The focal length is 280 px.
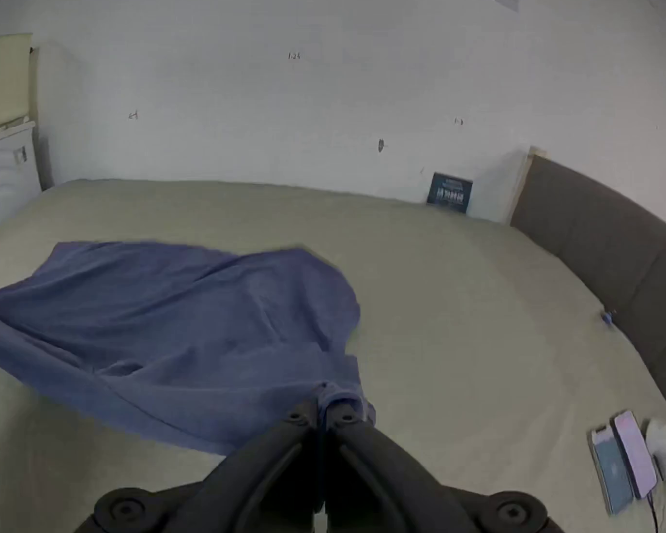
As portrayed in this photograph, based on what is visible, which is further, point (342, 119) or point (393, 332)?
point (342, 119)

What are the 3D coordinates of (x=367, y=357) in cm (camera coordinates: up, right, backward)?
(-11.5, 4.4, -33.7)

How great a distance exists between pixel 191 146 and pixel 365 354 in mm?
979

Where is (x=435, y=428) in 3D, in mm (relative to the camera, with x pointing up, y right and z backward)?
(-179, 116, -258)

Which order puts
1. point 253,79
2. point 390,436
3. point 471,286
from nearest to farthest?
point 390,436 → point 471,286 → point 253,79

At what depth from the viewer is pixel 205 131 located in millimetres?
866

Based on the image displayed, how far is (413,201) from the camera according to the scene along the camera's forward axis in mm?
1033

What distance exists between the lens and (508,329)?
16.26 inches

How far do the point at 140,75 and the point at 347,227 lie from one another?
100.0 cm

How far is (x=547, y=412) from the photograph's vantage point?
0.888 ft

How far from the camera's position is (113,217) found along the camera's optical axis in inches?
22.83

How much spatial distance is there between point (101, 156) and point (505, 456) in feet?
5.060

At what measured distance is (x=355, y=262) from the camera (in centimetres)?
53.3

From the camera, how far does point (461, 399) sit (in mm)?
293

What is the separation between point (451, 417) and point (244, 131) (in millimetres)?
1004

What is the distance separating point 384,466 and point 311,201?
31.56 inches

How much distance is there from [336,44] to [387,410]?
1004mm

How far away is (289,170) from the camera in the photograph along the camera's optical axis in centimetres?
96.3

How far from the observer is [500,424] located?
0.261 metres

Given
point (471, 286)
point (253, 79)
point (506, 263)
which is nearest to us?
point (471, 286)

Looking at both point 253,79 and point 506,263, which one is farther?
point 253,79

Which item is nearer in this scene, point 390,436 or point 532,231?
point 390,436

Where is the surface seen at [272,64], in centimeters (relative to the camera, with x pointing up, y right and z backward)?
(68.3, -19.7, -75.5)
